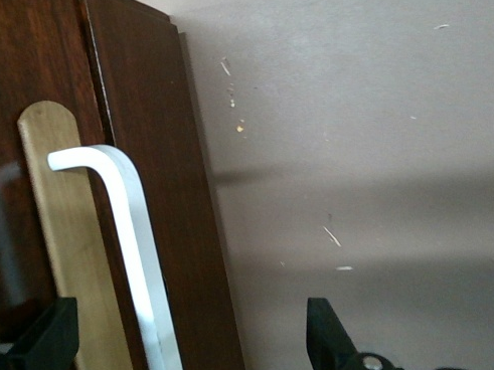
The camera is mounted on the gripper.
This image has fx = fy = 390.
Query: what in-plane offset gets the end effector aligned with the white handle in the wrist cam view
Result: left 2.6 cm; up 6.0 cm
